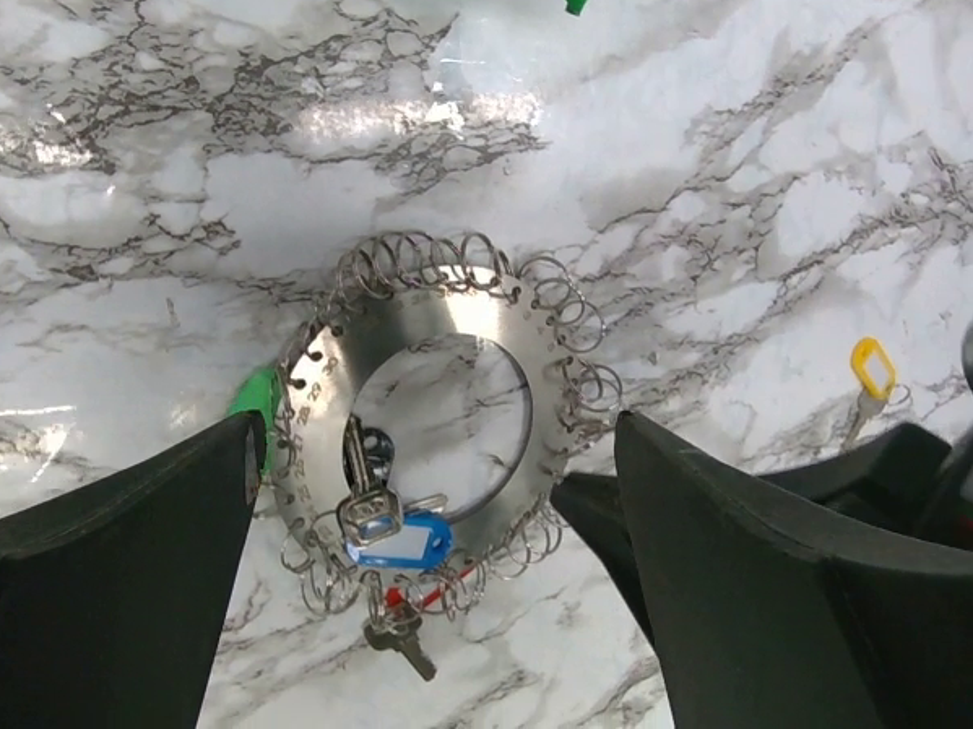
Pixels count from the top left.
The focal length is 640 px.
The separation between the fingertips and the yellow-tagged key measures 13.7 inches.
